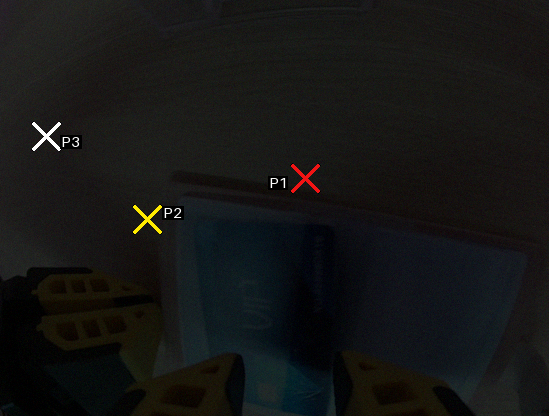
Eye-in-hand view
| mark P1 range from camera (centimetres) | 10.5 |
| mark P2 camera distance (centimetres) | 13.5 |
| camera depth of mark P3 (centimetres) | 17.0 |
